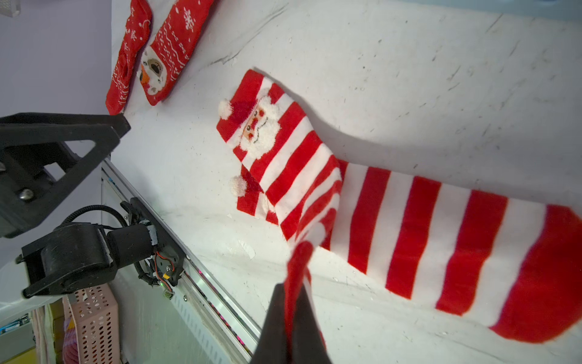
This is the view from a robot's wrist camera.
**Question:** whats closer to the camera pixel (x=135, y=255) or pixel (x=489, y=72)
Reply in plain English.
**Answer:** Pixel (x=489, y=72) is closer.

**Question:** quick q: pixel (x=482, y=16) under 6cm from the cam?
**Answer:** No

**Question:** please estimate depth for pixel (x=410, y=293)
Reply in plain English.
**Answer:** It's about 14.2cm away.

**Question:** Which object lies further away from the lens, pixel (x=363, y=313) or pixel (x=464, y=222)? Reply in plain English.
**Answer:** The more distant is pixel (x=363, y=313).

**Question:** Pixel (x=385, y=308) is how far from pixel (x=410, y=293)? Reply in plain English.
**Answer:** The distance is about 3.4cm.

